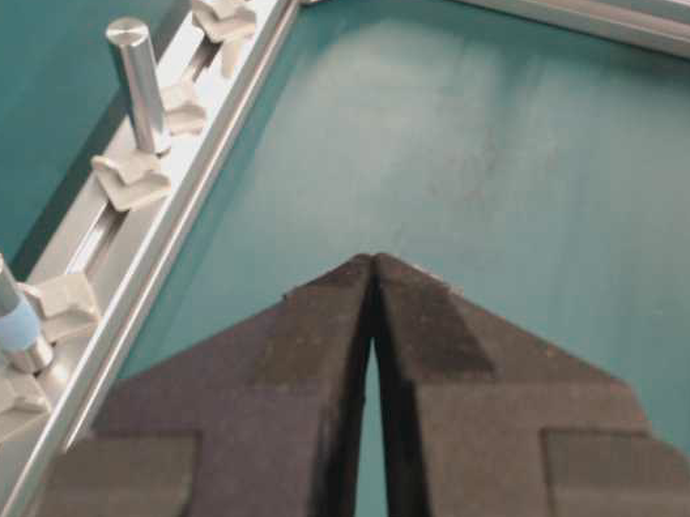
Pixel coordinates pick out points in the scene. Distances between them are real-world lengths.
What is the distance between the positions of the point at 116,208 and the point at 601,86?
203 mm

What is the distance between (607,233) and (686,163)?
5.0 centimetres

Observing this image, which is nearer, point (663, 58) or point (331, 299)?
point (331, 299)

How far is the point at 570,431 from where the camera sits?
0.076 m

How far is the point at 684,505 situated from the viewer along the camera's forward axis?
0.067m

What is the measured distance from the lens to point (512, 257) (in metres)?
0.297

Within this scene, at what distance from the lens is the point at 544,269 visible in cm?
29.5

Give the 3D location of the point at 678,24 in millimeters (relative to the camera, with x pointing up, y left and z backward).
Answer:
(99, -140, -347)

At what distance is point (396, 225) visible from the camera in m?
0.301

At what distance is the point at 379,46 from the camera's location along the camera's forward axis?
1.133 feet

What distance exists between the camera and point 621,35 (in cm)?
35.3

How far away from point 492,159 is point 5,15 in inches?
8.21

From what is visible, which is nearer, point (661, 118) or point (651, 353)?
point (651, 353)

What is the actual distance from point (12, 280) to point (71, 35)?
170 millimetres

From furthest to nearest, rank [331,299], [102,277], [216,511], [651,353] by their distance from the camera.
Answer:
[651,353], [102,277], [331,299], [216,511]

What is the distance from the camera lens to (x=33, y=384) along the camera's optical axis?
0.229 m

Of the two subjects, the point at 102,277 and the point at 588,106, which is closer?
the point at 102,277

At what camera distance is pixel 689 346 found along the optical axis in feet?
0.931

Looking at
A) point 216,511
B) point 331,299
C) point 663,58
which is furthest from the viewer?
point 663,58

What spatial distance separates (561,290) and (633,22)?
0.132 m

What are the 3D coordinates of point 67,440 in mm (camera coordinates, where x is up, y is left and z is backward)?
(-53, 81, -243)

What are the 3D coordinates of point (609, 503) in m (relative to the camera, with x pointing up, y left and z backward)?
(-0.020, -0.022, -0.068)

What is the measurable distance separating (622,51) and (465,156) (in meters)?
0.094
